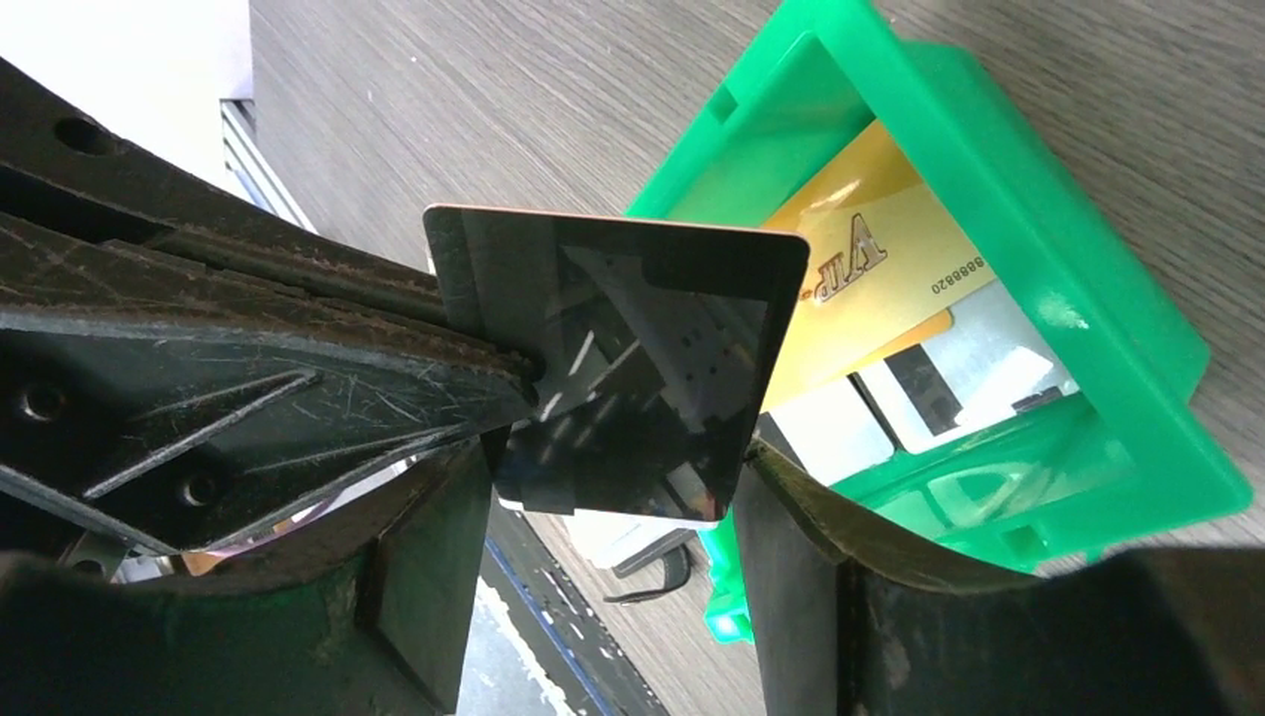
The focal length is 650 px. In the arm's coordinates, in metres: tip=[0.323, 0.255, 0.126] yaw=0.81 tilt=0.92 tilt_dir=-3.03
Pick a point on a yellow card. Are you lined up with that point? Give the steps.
Yellow card: at (898, 264)
Spot straight below the gripper: (611, 444)
Error right in the image ≈ 0.023 m
Error up in the image ≈ 0.033 m
Image right, in the arm's axes = (cos(yaw), sin(yaw)) = (cos(0.81), sin(0.81)) = (0.689, 0.724)
Image up, in the arm's axes = (-sin(yaw), cos(yaw)) = (-0.724, 0.689)
Move = error right · image right + error up · image up = 0.023 · (0.689, 0.724) + 0.033 · (-0.724, 0.689) = (-0.008, 0.039) m
Goal = tip + move = (0.323, 0.255) + (-0.008, 0.039) = (0.315, 0.294) m
Distance to move = √((-0.008)² + 0.039²) = 0.040 m
Lined up (within 0.02 m)? 0.040 ≥ 0.02, so no
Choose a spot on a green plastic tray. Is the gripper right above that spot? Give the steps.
Green plastic tray: at (1100, 470)
Spot straight below the gripper: (611, 444)
Error right in the image ≈ 0.086 m
Error up in the image ≈ 0.008 m, after correcting for the viewing angle (in raw pixels, the point is below the landing spot)
Image right, in the arm's axes = (cos(yaw), sin(yaw)) = (cos(0.81), sin(0.81)) = (0.689, 0.724)
Image up, in the arm's axes = (-sin(yaw), cos(yaw)) = (-0.724, 0.689)
Move = error right · image right + error up · image up = 0.086 · (0.689, 0.724) + 0.008 · (-0.724, 0.689) = (0.053, 0.068) m
Goal = tip + move = (0.323, 0.255) + (0.053, 0.068) = (0.376, 0.323) m
Distance to move = √(0.053² + 0.068²) = 0.086 m
Lined up (within 0.02 m)? 0.086 ≥ 0.02, so no
